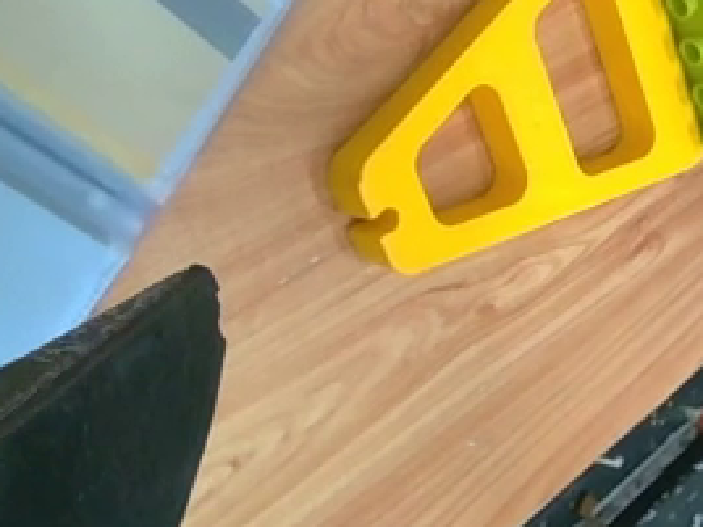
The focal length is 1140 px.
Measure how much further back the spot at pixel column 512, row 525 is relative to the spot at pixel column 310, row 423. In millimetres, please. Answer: 49 millimeters
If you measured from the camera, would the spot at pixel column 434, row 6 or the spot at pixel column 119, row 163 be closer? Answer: The spot at pixel column 119, row 163
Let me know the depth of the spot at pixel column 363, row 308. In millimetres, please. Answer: 320 millimeters
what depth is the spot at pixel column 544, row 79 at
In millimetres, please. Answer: 320 millimeters
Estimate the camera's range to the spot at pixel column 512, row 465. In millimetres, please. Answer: 363 millimeters
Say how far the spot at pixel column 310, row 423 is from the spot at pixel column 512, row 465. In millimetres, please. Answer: 79 millimeters
